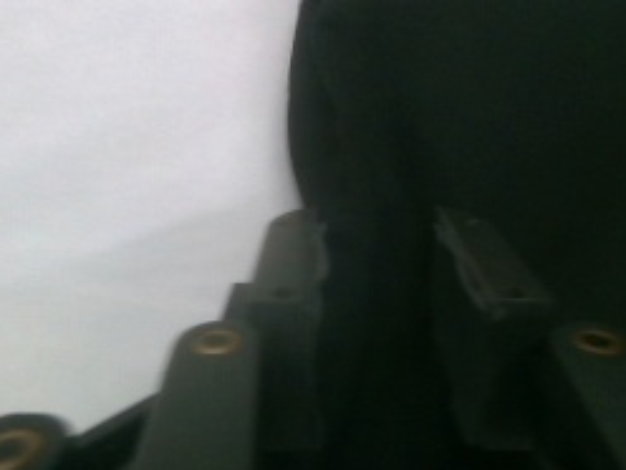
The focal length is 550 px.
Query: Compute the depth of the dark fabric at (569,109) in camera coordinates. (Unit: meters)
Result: Its depth is about 0.119 meters.
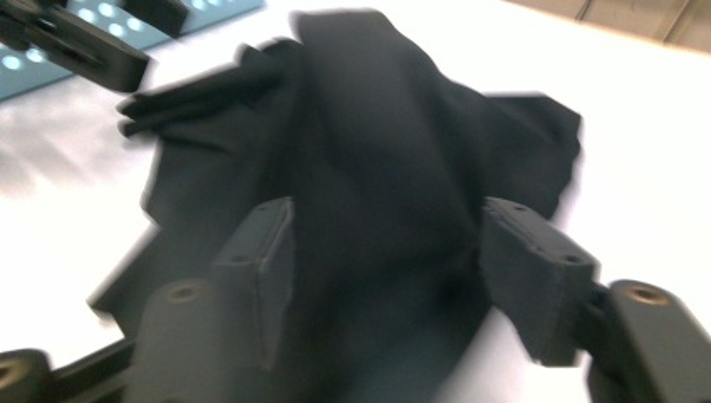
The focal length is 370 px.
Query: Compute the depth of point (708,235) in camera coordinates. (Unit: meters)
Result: Its depth is about 0.176 meters.
